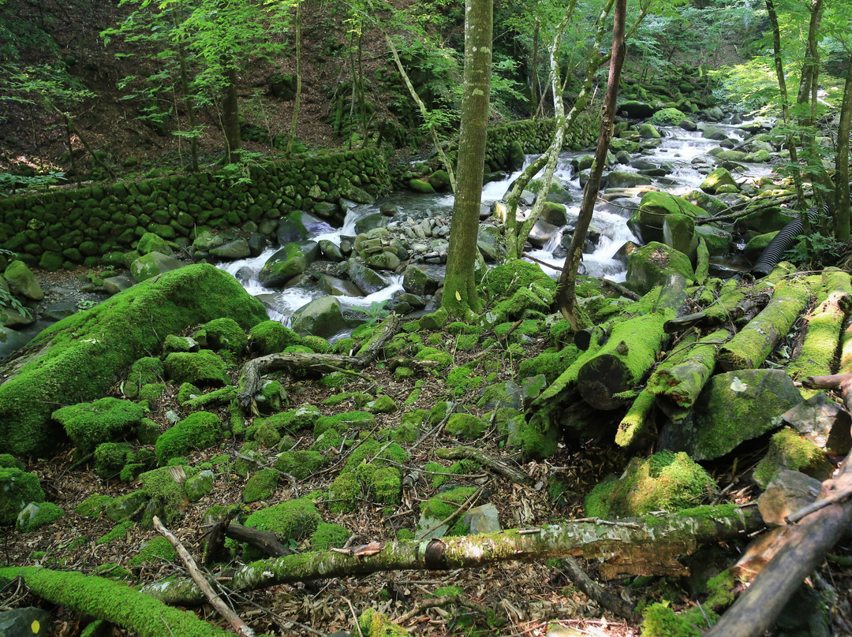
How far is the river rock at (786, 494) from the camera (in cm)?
162.6
